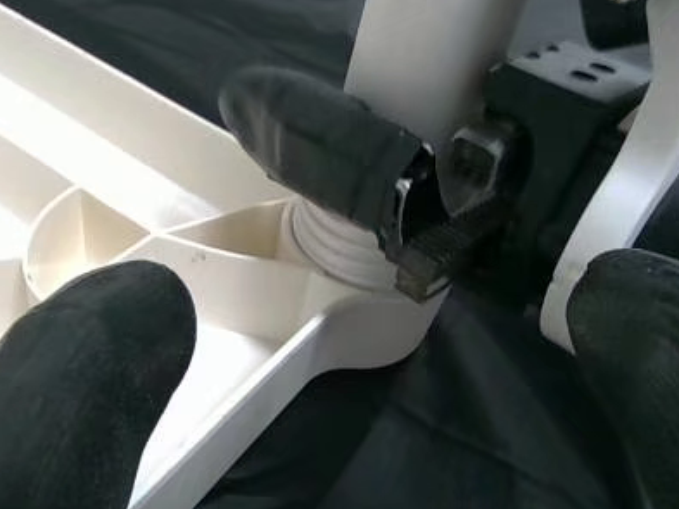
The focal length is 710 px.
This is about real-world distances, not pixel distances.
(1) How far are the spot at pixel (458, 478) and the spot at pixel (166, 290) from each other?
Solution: 130 mm
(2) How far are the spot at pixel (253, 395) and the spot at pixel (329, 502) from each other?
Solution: 43 mm
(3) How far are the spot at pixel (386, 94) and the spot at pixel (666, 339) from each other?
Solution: 95 mm
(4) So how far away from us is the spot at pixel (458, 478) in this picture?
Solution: 194 mm
